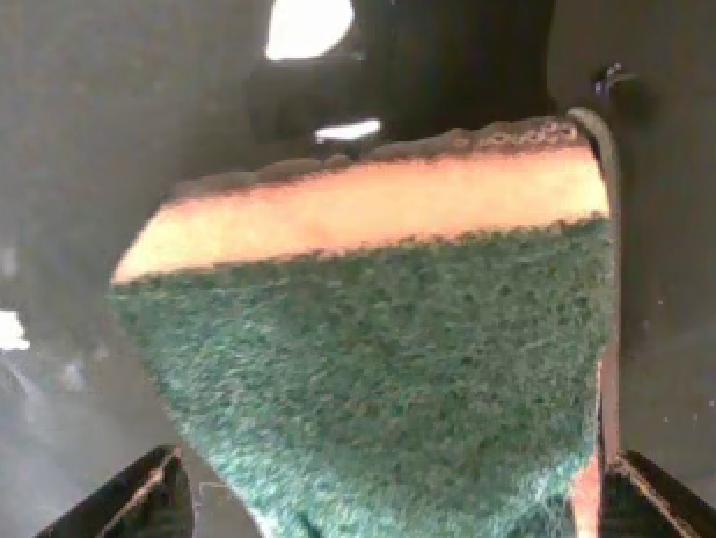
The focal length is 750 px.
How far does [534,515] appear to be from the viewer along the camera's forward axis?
9.0cm

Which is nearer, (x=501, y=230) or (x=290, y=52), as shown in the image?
(x=501, y=230)

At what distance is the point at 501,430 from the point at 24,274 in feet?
0.239

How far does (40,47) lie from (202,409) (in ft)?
0.169

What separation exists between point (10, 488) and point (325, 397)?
0.076 metres

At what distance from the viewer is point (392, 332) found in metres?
0.079

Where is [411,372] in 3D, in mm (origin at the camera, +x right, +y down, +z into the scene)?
(6, 11, 81)

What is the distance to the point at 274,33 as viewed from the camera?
93 millimetres

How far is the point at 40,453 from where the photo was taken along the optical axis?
0.127 metres

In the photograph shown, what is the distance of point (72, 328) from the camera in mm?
116

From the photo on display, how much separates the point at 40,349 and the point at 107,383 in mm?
11

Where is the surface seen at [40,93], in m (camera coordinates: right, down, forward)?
(-0.042, -0.023, 0.100)

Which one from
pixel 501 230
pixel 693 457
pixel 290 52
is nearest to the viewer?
pixel 501 230

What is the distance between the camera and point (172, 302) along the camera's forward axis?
0.080 meters

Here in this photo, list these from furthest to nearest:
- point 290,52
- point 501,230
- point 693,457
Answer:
point 693,457
point 290,52
point 501,230

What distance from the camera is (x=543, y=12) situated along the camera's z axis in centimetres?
8.9

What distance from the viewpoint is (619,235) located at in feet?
0.330

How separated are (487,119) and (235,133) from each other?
33 mm

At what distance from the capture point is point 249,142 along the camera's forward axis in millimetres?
100

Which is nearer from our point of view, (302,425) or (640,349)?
(302,425)

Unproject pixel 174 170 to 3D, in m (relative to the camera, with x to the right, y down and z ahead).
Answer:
(-0.025, -0.014, 0.103)

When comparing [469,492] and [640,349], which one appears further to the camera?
[640,349]

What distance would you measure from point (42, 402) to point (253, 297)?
6.1 cm
